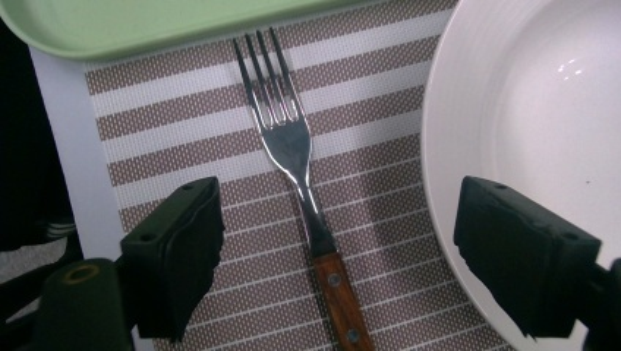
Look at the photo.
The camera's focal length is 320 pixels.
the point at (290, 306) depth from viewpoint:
15.6cm
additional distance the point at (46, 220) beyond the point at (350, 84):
10.4cm
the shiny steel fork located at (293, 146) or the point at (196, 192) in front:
the point at (196, 192)
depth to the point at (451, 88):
12.7cm
